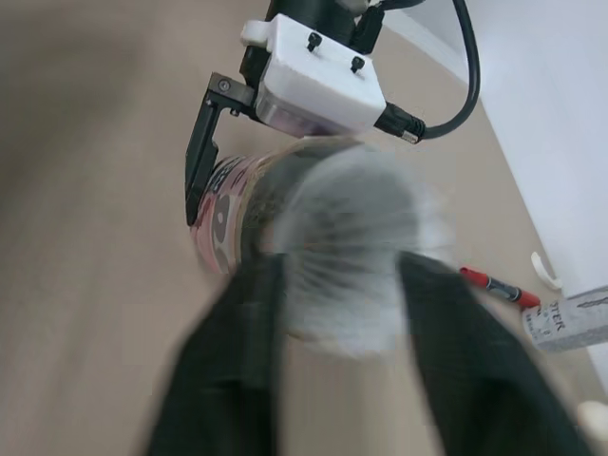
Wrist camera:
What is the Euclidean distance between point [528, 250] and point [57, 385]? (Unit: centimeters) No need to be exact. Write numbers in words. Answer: fifty-six centimetres
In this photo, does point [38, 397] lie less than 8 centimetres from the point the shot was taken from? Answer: no
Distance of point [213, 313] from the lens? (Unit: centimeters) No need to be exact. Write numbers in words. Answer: seven centimetres
